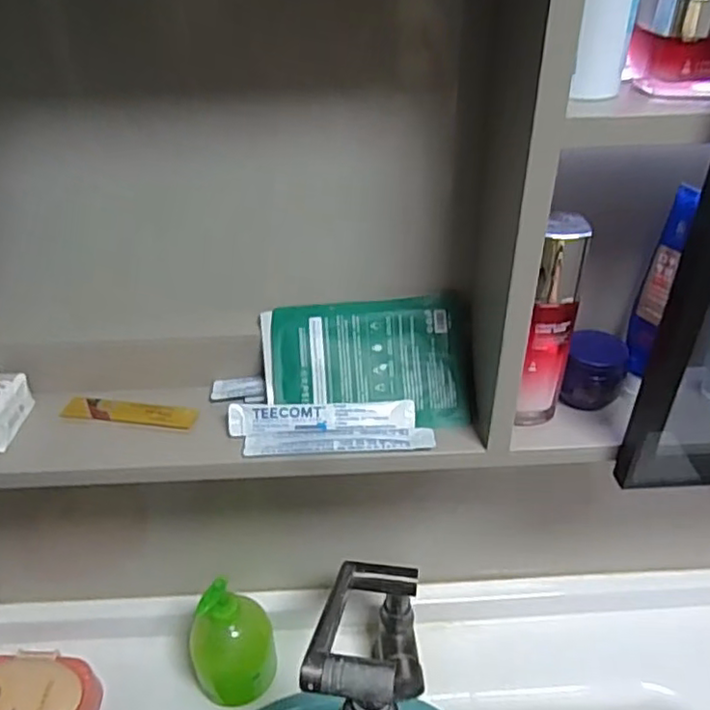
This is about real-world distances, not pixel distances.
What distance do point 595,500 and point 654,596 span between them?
21.8 centimetres

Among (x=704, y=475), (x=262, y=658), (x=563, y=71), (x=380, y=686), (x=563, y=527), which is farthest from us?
(x=563, y=527)

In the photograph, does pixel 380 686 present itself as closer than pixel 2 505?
Yes

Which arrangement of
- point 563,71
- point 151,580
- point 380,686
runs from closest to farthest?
point 563,71 < point 380,686 < point 151,580

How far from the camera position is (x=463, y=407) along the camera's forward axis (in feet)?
1.638

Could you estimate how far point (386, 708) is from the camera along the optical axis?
17.47 inches

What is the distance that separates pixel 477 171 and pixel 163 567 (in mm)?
679

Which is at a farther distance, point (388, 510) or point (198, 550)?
point (388, 510)

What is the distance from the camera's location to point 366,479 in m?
1.019

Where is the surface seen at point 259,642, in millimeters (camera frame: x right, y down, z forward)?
(-97, 294, 648)

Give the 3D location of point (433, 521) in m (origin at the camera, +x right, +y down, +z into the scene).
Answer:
(0.129, 0.273, 1.042)

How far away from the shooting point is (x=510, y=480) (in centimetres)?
104.2

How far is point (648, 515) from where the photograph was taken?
37.55 inches

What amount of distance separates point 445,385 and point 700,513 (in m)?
0.627

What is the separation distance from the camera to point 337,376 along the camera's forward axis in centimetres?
49.6

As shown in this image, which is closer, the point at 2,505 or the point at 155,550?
the point at 2,505

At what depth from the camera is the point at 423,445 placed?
0.474 metres

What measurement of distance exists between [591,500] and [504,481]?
137 millimetres

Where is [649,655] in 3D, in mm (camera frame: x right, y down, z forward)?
(363, 370, 781)

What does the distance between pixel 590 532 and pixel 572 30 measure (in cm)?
86.1

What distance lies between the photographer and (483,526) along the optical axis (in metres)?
1.046

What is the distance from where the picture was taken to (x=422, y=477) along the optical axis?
1021 millimetres

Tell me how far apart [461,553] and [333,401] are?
65.4 centimetres
